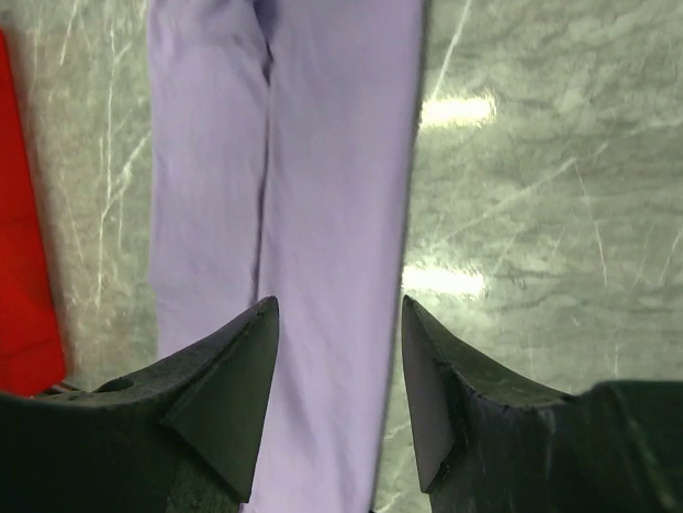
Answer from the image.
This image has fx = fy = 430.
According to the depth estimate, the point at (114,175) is 41 cm from the camera.
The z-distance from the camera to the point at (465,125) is 24 cm.
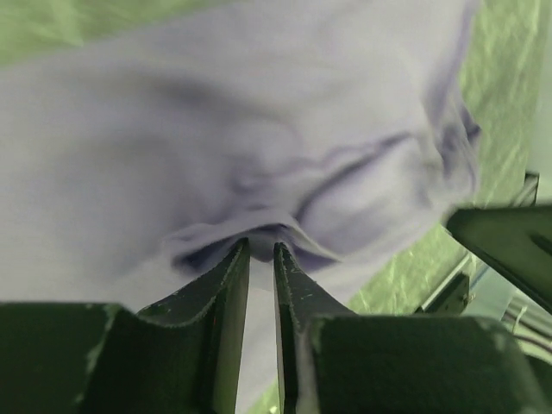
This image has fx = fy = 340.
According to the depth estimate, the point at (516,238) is 17 cm from the camera.
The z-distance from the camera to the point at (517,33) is 30 cm.
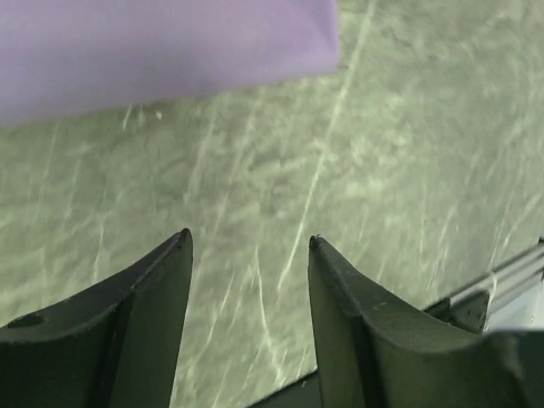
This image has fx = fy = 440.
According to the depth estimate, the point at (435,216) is 47 cm from the camera.
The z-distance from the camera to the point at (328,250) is 13 cm.
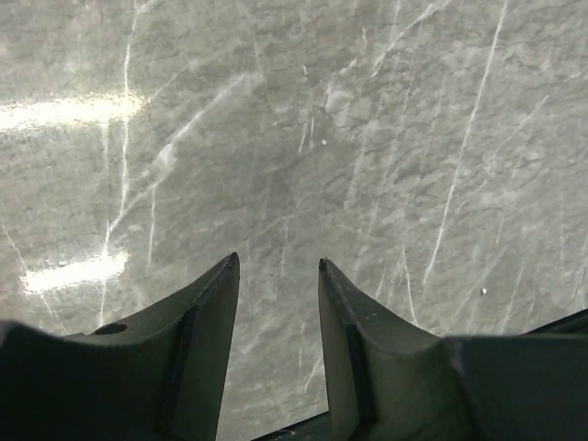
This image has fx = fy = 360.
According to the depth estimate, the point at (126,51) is 23 cm from the camera.
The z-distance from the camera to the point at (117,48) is 23 cm.
